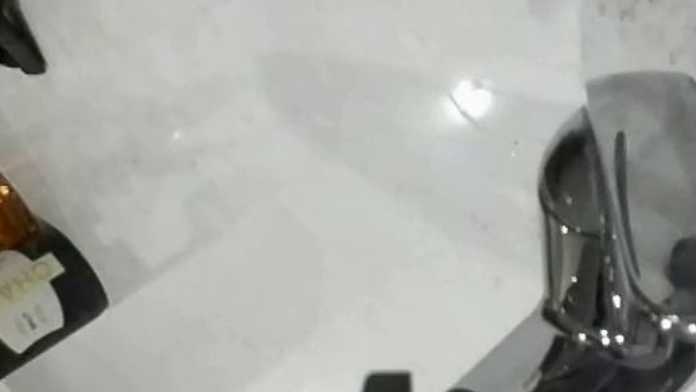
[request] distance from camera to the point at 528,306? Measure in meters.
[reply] 0.385 m
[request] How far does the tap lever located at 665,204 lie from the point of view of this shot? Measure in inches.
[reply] 7.2 in
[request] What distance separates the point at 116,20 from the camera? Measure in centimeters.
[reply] 55.0 cm
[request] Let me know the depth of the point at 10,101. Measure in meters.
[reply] 0.760 m
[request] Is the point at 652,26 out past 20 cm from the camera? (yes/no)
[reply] yes
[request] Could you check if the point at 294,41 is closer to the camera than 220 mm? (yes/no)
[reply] no
